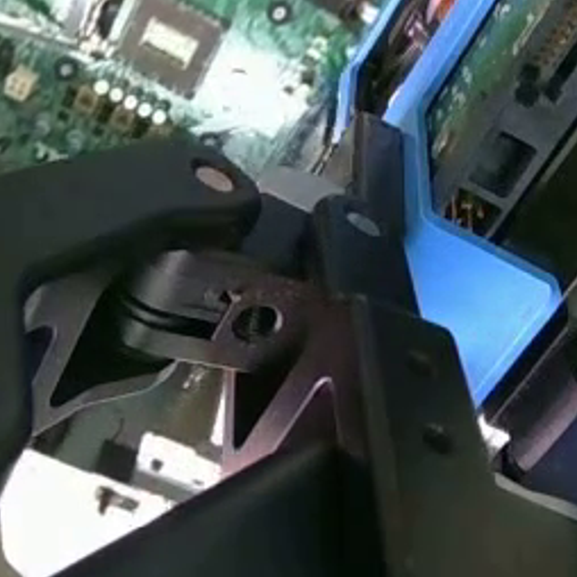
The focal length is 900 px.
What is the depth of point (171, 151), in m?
0.11
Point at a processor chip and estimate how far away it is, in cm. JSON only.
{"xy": [171, 39], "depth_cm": 41.3}
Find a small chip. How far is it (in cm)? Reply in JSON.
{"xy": [19, 85], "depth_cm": 41.6}
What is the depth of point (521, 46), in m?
0.13
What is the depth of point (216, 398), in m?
0.44
